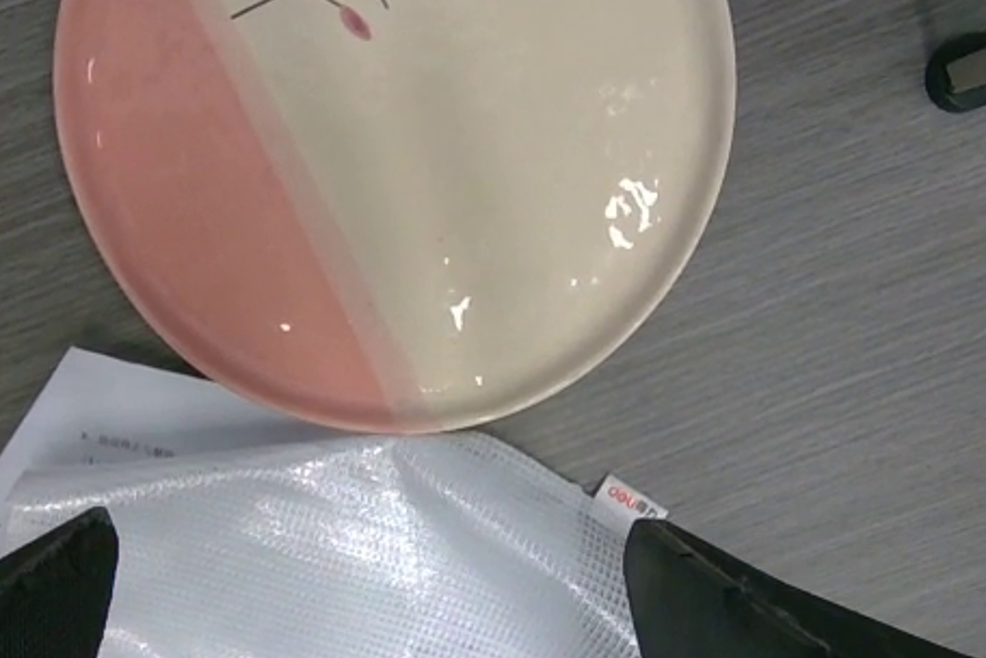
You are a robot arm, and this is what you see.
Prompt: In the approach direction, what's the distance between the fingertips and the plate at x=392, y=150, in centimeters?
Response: 16.0 cm

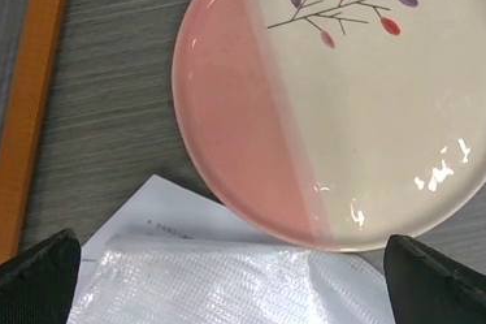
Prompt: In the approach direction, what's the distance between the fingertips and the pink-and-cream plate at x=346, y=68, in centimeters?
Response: 17.6 cm

